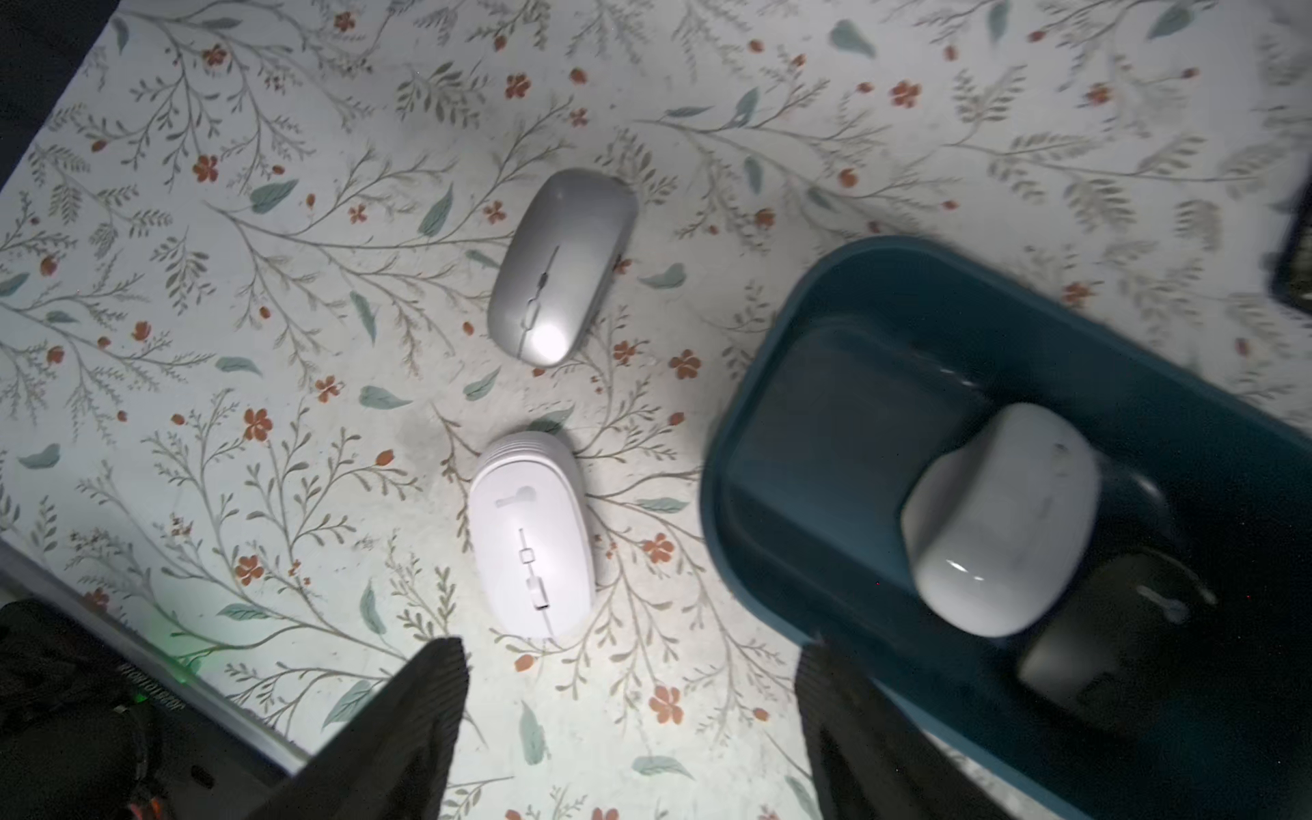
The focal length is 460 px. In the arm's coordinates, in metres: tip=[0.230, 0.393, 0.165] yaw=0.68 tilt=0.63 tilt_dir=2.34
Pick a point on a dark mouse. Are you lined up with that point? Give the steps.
Dark mouse: at (1108, 624)
Where the gripper would land if lowered vertically: (656, 553)
Error right in the image: about 0.202 m
Error up in the image: about -0.021 m
Image right, in the arm's axes = (cos(yaw), sin(yaw)) = (cos(0.68), sin(0.68)) = (0.778, 0.629)
Image up, in the arm's axes = (-sin(yaw), cos(yaw)) = (-0.629, 0.778)
Move = error right * image right + error up * image up = 0.202 * (0.778, 0.629) + (-0.021) * (-0.629, 0.778) = (0.170, 0.111) m
Goal = tip + move = (0.230, 0.393) + (0.170, 0.111) = (0.400, 0.504) m
Distance to move = sqrt(0.170^2 + 0.111^2) = 0.203 m
Lined up (within 0.02 m)? 0.203 >= 0.02, so no
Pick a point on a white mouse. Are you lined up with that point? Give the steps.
White mouse: at (533, 532)
Where the gripper would land if lowered vertically: (656, 553)
Error right in the image: about -0.058 m
Error up in the image: about 0.012 m
Image right, in the arm's axes = (cos(yaw), sin(yaw)) = (cos(0.68), sin(0.68)) = (0.778, 0.629)
Image up, in the arm's axes = (-sin(yaw), cos(yaw)) = (-0.629, 0.778)
Move = error right * image right + error up * image up = -0.058 * (0.778, 0.629) + 0.012 * (-0.629, 0.778) = (-0.053, -0.027) m
Goal = tip + move = (0.230, 0.393) + (-0.053, -0.027) = (0.177, 0.366) m
Distance to move = sqrt((-0.053)^2 + (-0.027)^2) = 0.059 m
Lined up (within 0.02 m)? 0.059 >= 0.02, so no
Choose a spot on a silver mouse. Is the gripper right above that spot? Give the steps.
Silver mouse: at (562, 265)
Where the gripper would land if lowered vertically: (656, 553)
Error right in the image: about -0.048 m
Error up in the image: about 0.141 m
Image right, in the arm's axes = (cos(yaw), sin(yaw)) = (cos(0.68), sin(0.68)) = (0.778, 0.629)
Image up, in the arm's axes = (-sin(yaw), cos(yaw)) = (-0.629, 0.778)
Move = error right * image right + error up * image up = -0.048 * (0.778, 0.629) + 0.141 * (-0.629, 0.778) = (-0.126, 0.080) m
Goal = tip + move = (0.230, 0.393) + (-0.126, 0.080) = (0.104, 0.473) m
Distance to move = sqrt((-0.126)^2 + 0.080^2) = 0.149 m
Lined up (within 0.02 m)? 0.149 >= 0.02, so no
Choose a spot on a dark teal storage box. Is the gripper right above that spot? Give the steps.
Dark teal storage box: at (844, 335)
Where the gripper would land if lowered vertically: (656, 553)
Error right in the image: about 0.105 m
Error up in the image: about 0.111 m
Image right, in the arm's axes = (cos(yaw), sin(yaw)) = (cos(0.68), sin(0.68)) = (0.778, 0.629)
Image up, in the arm's axes = (-sin(yaw), cos(yaw)) = (-0.629, 0.778)
Move = error right * image right + error up * image up = 0.105 * (0.778, 0.629) + 0.111 * (-0.629, 0.778) = (0.012, 0.152) m
Goal = tip + move = (0.230, 0.393) + (0.012, 0.152) = (0.242, 0.545) m
Distance to move = sqrt(0.012^2 + 0.152^2) = 0.152 m
Lined up (within 0.02 m)? 0.152 >= 0.02, so no
